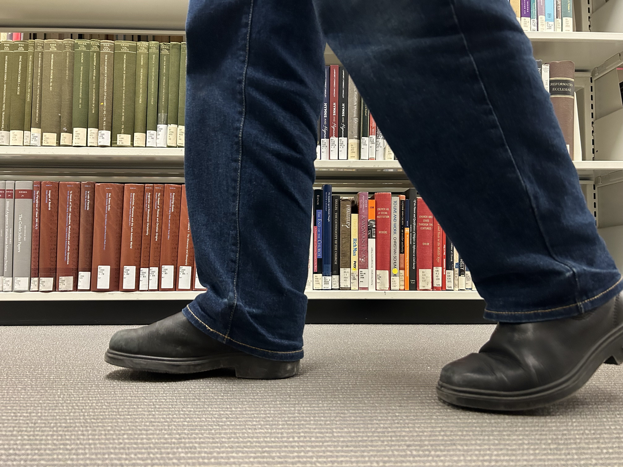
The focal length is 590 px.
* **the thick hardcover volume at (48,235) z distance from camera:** 140.5cm
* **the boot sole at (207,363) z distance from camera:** 85.0cm
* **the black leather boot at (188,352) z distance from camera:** 84.0cm
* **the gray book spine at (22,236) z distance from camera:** 140.5cm
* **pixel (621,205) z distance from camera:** 163.4cm
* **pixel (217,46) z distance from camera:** 85.1cm
